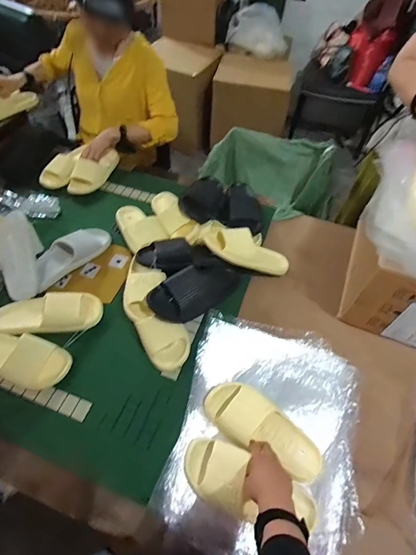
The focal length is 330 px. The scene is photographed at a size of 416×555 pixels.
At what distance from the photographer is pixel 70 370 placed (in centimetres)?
73.8

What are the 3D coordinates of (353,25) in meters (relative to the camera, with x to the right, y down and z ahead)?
(0.776, -1.349, 1.781)

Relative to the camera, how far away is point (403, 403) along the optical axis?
738mm

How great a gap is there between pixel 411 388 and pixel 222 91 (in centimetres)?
165.7

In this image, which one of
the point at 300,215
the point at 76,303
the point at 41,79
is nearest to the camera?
the point at 76,303

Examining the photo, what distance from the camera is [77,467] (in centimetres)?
64.0

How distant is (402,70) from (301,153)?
1.421ft

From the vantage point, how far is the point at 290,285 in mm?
899

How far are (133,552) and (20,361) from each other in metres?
0.420

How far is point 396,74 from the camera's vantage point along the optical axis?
0.902 metres

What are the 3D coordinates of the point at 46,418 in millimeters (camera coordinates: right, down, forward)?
(-340, 296, 700)

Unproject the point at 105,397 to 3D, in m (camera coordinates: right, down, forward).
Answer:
(-0.219, 0.257, 0.712)

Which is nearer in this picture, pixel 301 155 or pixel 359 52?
pixel 301 155

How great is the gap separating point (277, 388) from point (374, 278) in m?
0.310

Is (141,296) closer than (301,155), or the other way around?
(141,296)

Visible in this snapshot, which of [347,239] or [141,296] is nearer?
[141,296]

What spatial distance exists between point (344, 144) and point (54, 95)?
1.785m

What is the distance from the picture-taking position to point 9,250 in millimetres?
873

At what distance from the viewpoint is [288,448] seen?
0.656m

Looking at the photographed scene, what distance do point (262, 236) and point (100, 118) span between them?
73.1 centimetres

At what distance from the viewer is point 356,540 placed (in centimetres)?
59.4

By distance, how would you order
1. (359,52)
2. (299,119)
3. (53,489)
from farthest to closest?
(299,119) → (359,52) → (53,489)

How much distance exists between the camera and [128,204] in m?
1.079
